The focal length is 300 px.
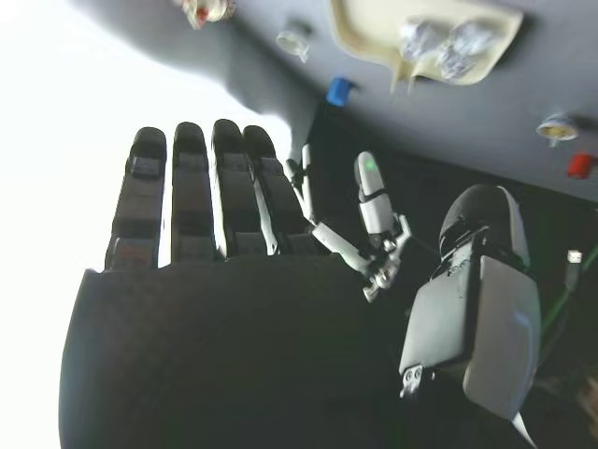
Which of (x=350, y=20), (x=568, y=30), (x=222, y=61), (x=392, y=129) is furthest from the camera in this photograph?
(x=392, y=129)

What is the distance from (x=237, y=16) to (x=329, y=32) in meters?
0.141

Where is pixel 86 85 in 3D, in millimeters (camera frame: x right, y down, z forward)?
(-252, -183, 334)

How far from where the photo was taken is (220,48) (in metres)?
0.427

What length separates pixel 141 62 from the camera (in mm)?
364

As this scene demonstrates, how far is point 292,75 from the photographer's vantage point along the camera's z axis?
1.749ft

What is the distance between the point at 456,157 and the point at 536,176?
0.158 m

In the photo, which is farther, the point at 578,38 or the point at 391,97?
the point at 391,97

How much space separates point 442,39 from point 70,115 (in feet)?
1.372

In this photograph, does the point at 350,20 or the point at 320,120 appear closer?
the point at 350,20

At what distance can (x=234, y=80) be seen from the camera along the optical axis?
46.4cm

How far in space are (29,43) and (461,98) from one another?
20.26 inches

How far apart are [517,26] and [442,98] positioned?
19.2 centimetres

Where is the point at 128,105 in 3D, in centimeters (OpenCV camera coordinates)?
(-22.2, -17.5, 37.3)

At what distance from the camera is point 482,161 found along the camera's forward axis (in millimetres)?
607

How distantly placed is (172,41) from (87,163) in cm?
19.3

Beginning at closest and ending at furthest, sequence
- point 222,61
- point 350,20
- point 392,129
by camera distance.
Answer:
point 350,20, point 222,61, point 392,129

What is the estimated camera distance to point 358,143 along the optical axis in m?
0.760

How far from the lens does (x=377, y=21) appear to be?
308 mm

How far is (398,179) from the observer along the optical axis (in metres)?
0.752

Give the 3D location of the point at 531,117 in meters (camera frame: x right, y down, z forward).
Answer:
(0.307, -0.165, 0.379)

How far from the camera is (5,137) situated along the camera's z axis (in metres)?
0.300
